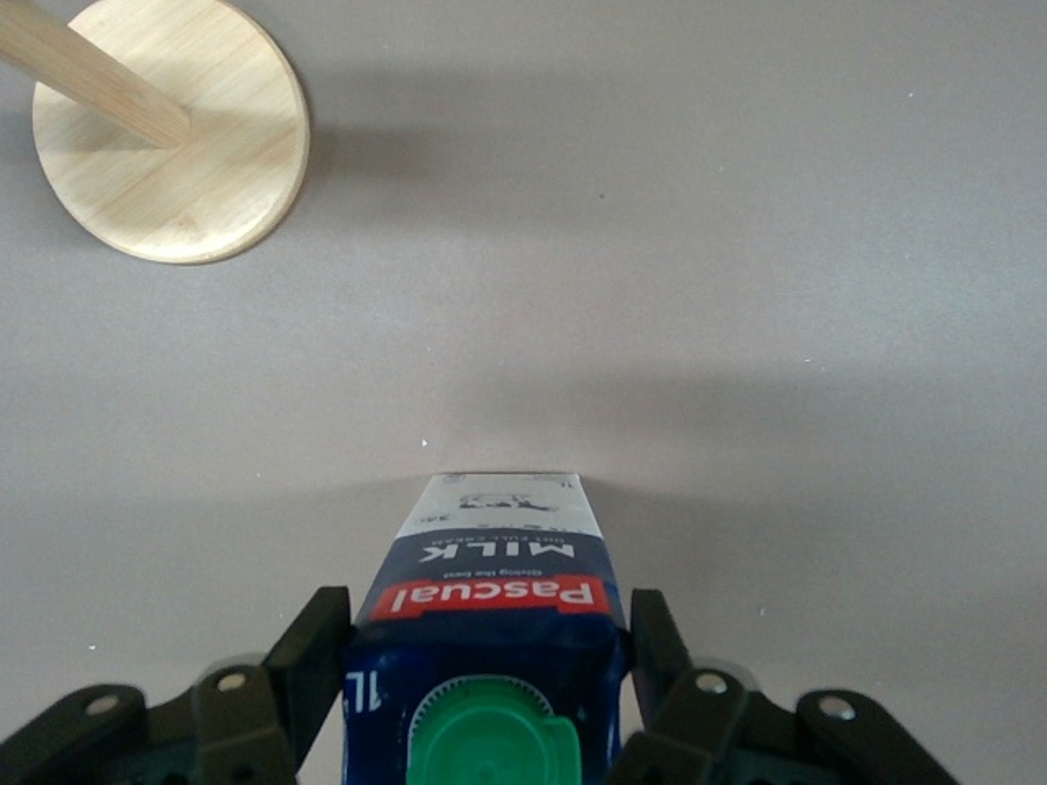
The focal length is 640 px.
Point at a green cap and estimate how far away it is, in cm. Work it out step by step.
Pixel: (481, 731)
Opposite edges: (413, 731), (575, 731)
Size in the image = 575 - 413 = 162 px
Real size ≈ 3.4 cm
Depth = focal length · real size / size in the image = 640 · 3.4 / 162 = 13.4 cm
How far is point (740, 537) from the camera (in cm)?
33.1
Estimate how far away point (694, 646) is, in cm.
33.7
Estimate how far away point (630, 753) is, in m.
0.087
